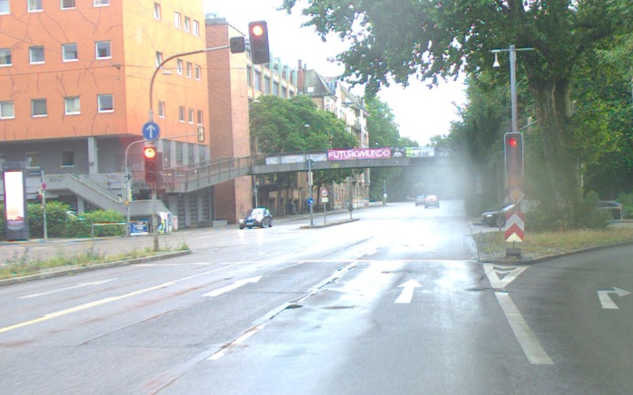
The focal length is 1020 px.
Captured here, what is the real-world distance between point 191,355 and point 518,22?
105 feet

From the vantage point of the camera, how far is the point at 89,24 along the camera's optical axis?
81827 millimetres

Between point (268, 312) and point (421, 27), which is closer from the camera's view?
point (268, 312)

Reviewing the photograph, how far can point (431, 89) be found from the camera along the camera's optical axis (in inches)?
1692

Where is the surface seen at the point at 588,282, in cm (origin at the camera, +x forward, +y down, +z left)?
(2063, 168, -562)

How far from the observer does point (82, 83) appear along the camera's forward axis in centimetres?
8205

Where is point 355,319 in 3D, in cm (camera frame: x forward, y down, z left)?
(1378, 158, -53)

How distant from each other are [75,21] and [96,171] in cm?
1138

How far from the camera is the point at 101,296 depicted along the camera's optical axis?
18.4 meters

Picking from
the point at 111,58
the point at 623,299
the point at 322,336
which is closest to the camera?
the point at 322,336

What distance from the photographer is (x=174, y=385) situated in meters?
8.83

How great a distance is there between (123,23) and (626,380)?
7584 centimetres

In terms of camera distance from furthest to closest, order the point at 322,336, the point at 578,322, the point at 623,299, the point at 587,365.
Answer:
1. the point at 623,299
2. the point at 578,322
3. the point at 322,336
4. the point at 587,365

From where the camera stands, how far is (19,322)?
46.4ft

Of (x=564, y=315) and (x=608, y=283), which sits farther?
(x=608, y=283)

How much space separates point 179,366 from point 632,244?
27.0 meters

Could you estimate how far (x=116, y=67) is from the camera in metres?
81.3

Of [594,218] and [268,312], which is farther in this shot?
[594,218]

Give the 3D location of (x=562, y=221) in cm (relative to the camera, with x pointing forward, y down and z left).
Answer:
(4378, 100, -1077)

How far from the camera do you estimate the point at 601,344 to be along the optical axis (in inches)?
446

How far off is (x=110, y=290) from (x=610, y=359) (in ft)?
36.7

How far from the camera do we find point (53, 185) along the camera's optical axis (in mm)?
79679

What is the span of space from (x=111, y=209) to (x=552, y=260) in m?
49.5
